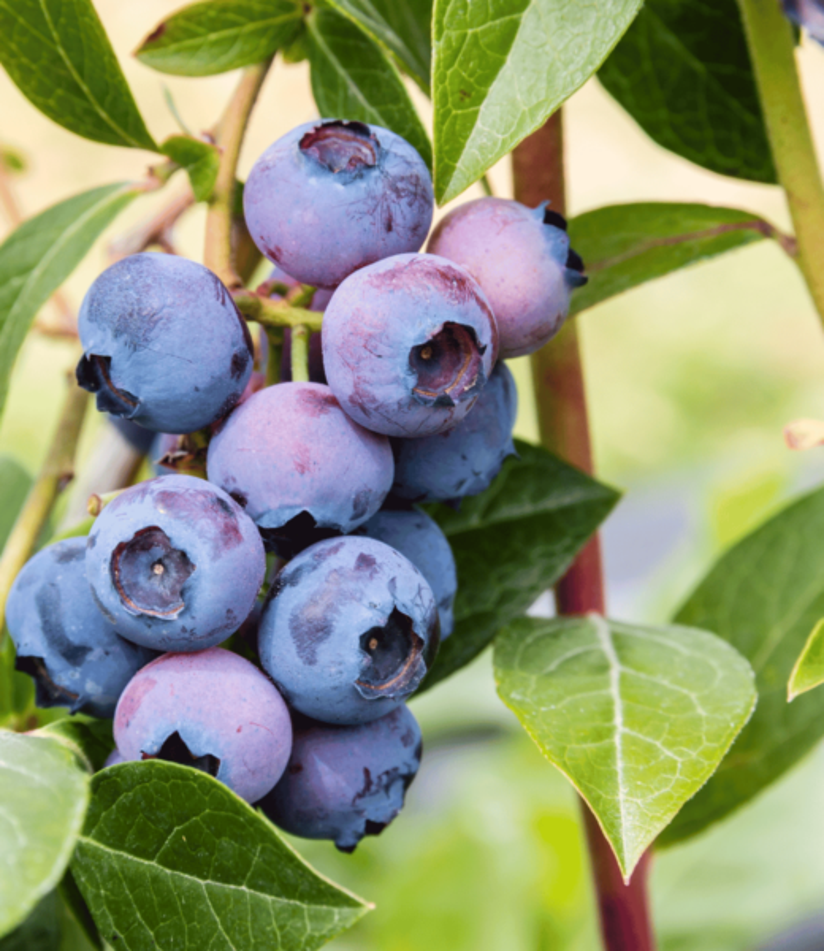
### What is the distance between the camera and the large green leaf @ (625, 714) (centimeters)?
14.1

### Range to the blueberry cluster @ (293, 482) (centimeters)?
12.6

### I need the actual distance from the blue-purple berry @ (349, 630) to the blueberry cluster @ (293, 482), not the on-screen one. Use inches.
0.5

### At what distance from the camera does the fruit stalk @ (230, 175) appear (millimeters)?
142

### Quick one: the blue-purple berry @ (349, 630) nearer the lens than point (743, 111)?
yes

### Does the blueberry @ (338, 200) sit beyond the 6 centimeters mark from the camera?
yes

